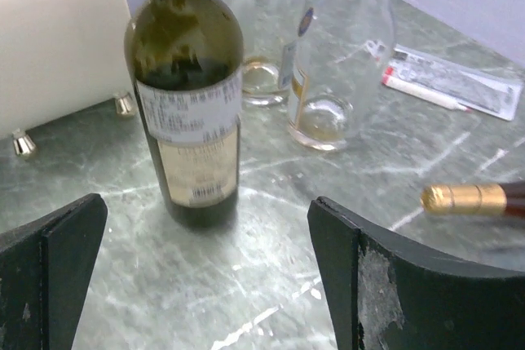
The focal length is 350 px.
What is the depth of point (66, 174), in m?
0.404
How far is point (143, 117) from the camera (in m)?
0.251
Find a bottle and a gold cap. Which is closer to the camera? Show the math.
Bottle: at (183, 47), depth ≈ 20.2 cm
Gold cap: at (478, 199), depth ≈ 31.7 cm
Compare the depths: 20.2 < 31.7
Closer to the camera: bottle
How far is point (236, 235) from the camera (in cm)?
35.2
